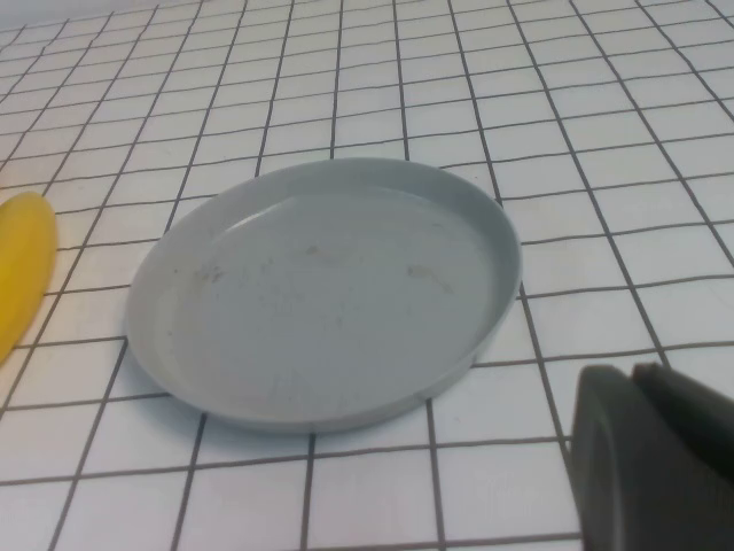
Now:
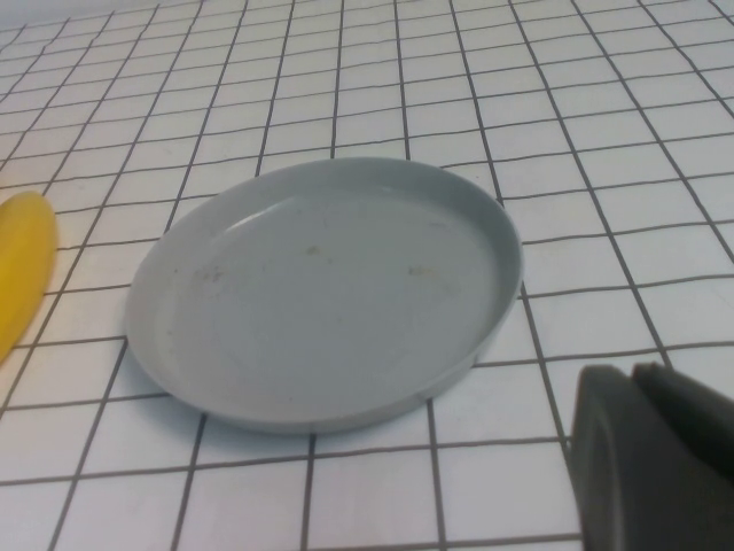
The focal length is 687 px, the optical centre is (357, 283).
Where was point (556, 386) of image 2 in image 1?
[555, 386]
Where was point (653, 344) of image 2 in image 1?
[651, 345]
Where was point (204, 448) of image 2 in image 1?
[204, 448]
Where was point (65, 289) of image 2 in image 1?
[66, 290]
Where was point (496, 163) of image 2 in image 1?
[494, 164]
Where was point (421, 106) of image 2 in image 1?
[420, 106]
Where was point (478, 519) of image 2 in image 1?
[477, 518]
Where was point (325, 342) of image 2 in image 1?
[324, 342]
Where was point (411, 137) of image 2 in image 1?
[410, 137]
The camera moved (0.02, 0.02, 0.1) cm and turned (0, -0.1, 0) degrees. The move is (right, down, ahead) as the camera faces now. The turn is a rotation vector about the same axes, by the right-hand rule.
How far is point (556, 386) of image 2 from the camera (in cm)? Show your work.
Same point in image 1: (555, 386)
Lens distortion: small
With the camera's turn undone = (555, 386) rotated by (0, 0.1, 0) degrees = (556, 386)
Shift in x = 556 - 556 = 0 px, too small to triangulate
Depth ≈ 28.4 cm
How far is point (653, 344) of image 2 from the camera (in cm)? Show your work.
Same point in image 1: (651, 345)
Lens distortion: small
With the camera's turn undone = (651, 345) rotated by (0, 0.1, 0) degrees = (652, 345)
Shift in x = 652 - 653 = -1 px, too small to triangulate
Depth ≈ 29.5 cm
